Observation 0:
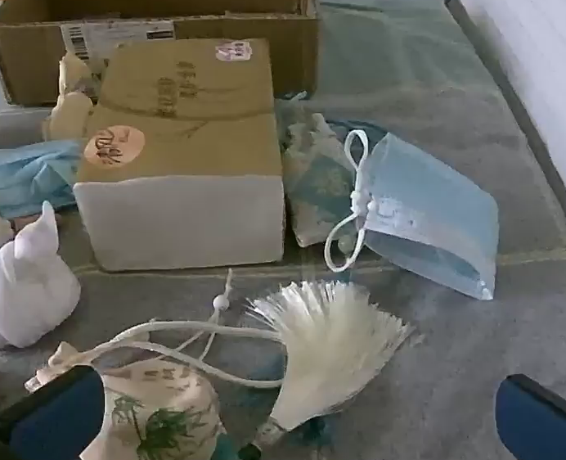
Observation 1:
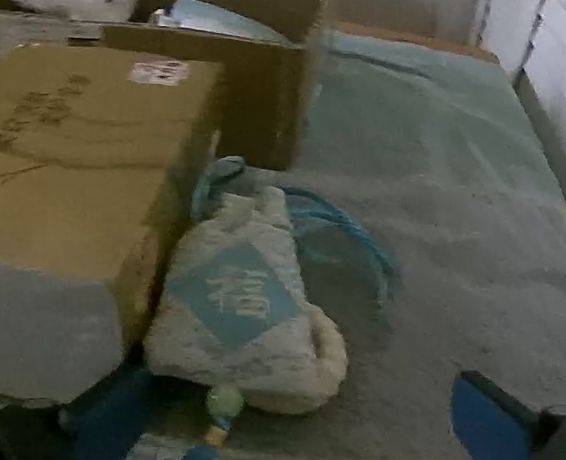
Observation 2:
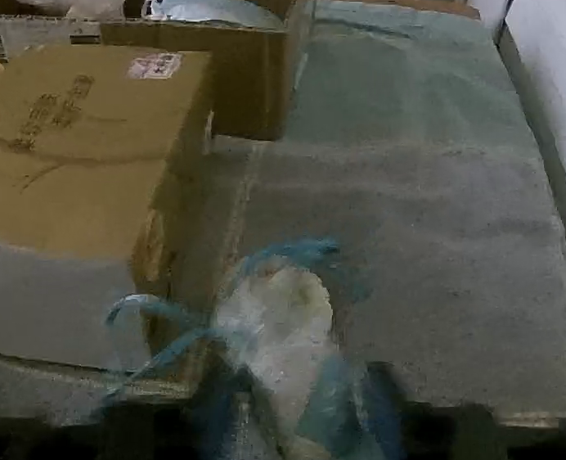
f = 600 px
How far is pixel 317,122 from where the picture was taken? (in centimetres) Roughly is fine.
32 centimeters
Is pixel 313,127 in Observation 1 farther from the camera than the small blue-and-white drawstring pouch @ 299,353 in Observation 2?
yes
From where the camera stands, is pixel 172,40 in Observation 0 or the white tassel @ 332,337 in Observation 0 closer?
the white tassel @ 332,337 in Observation 0
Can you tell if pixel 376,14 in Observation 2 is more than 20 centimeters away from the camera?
yes
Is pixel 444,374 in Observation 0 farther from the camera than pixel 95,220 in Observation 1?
yes
